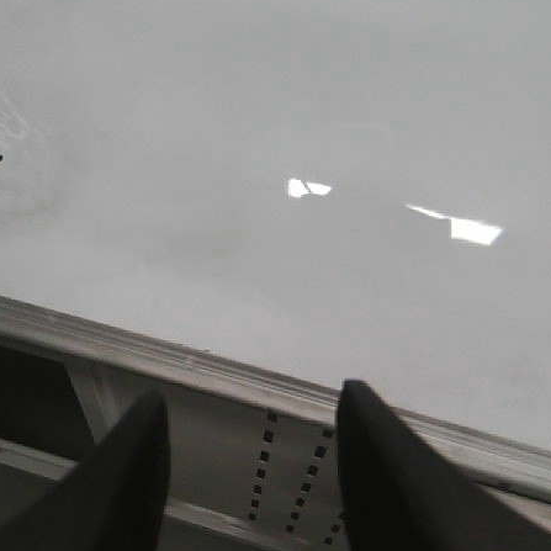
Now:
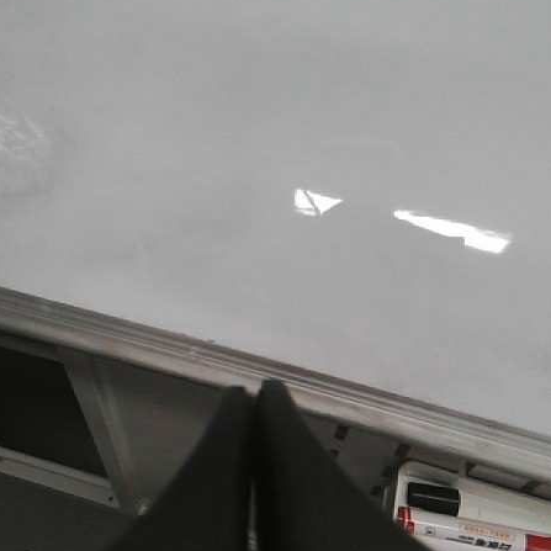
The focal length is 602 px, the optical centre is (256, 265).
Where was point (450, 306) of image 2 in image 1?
[428, 322]
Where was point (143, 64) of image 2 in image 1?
[144, 93]
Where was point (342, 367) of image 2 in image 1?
[327, 377]
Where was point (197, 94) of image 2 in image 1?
[195, 122]
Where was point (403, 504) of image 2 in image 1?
hidden
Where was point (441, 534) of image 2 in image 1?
hidden
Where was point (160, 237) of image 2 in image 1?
[159, 254]
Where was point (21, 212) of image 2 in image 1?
[28, 228]
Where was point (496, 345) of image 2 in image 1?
[469, 358]
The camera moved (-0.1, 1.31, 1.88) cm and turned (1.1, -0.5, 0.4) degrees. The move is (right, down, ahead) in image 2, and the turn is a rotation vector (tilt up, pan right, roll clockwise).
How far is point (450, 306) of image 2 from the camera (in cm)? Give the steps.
Same point in image 1: (428, 322)
Lens distortion: small
With the camera's turn undone = (428, 322) rotated by (-1.1, 0.5, -0.4) degrees = (434, 333)
Parallax in y = 333 − 306 = 27 px
Pixels from centre = 333 − 265 = 68 px
Depth = (focal length × move down − pixels from centre × move ahead) / parallax = (602 × 1.31 − 68 × 1.88) / 27 = (788.62 − 127.84) / 27 = 660.78 / 27 = 24.5 cm
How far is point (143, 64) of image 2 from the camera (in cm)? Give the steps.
Same point in image 1: (144, 93)
Lens distortion: small
With the camera's turn undone = (144, 93) rotated by (-1.1, 0.5, -0.4) degrees = (149, 106)
Parallax in y = 106 − 64 = 42 px
Pixels from centre = 106 − 265 = -159 px
Depth = (focal length × move down − pixels from centre × move ahead) / parallax = (602 × 1.31 − (-159) × 1.88) / 42 = (788.62 − (-298.92)) / 42 = 1087.54 / 42 = 25.9 cm
